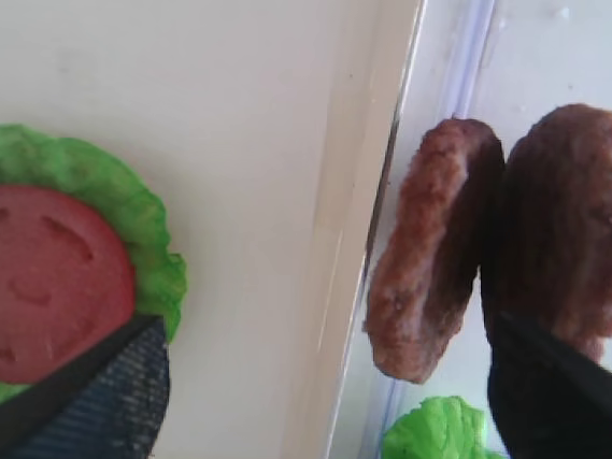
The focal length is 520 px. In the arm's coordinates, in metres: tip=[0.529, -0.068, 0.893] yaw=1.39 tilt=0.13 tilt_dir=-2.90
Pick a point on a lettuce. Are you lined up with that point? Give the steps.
Lettuce: pixel (19, 156)
Where the gripper would land: (340, 235)
Gap right in the picture ~ -0.120 m
Gap up in the picture ~ 0.034 m
Picture right, in the arm's axes = (cos(yaw), sin(yaw)) = (cos(1.39), sin(1.39)) = (0.180, 0.984)
Picture up, in the arm's axes = (-sin(yaw), cos(yaw)) = (-0.984, 0.180)
Move = gap right * picture right + gap up * picture up = -0.120 * (0.180, 0.984) + 0.034 * (-0.984, 0.180) = (-0.055, -0.112) m
New position = tip + move = (0.529, -0.068) + (-0.055, -0.112) = (0.474, -0.180) m
Length of the move = sqrt((-0.055)**2 + (-0.112)**2) = 0.125 m
Lined up (within 0.02 m)? 0.125 >= 0.02, so no
